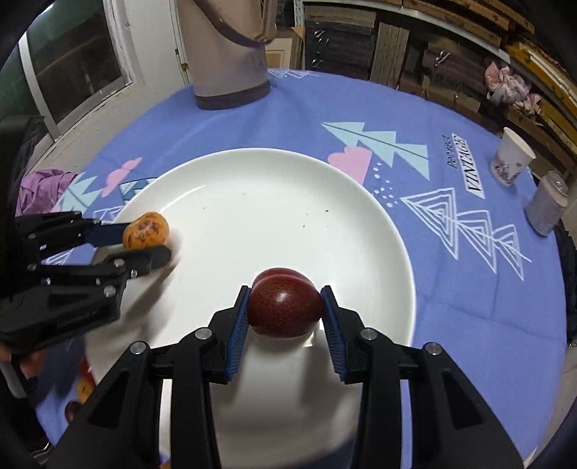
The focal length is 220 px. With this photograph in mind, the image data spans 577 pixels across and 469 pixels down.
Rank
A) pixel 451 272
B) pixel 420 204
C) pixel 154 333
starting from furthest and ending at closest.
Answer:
pixel 420 204 > pixel 451 272 > pixel 154 333

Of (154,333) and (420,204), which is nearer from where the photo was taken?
(154,333)

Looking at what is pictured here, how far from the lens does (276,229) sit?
18.5 centimetres

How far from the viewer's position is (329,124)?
0.290 meters

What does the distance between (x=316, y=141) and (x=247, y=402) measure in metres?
0.286

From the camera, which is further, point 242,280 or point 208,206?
point 208,206

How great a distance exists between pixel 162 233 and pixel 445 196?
294 mm

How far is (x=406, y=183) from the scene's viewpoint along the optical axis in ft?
0.728

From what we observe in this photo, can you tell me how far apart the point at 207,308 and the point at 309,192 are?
12.9 centimetres

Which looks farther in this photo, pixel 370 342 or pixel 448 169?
pixel 448 169

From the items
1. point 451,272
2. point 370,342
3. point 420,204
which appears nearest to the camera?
point 370,342

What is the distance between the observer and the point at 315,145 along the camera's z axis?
261 mm

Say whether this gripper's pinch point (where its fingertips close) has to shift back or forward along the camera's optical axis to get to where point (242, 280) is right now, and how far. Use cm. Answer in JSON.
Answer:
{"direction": "forward", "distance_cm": 3.4}

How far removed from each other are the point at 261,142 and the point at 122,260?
8.83 inches

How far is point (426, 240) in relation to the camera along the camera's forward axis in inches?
7.13

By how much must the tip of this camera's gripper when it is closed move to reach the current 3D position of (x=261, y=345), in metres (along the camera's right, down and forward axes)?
(-0.017, 0.036, 0.007)

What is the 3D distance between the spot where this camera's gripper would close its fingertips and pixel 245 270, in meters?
0.051

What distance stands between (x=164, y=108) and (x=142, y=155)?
0.187 m

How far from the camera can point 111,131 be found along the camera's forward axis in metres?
0.851

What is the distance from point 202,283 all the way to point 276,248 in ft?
0.215

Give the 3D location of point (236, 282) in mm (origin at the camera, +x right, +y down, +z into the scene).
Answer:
(-37, 34, 162)

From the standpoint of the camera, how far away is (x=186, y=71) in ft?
3.451

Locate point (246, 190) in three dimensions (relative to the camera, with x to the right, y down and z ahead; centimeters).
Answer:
(-3.7, -4.5, 20.6)

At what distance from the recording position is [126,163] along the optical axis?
282 mm

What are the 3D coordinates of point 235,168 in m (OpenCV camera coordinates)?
(-0.048, -0.067, 0.206)

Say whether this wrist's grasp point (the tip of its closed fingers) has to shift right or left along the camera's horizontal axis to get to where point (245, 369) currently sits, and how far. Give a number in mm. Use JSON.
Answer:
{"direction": "left", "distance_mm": 27}

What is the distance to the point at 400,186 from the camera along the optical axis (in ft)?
0.721
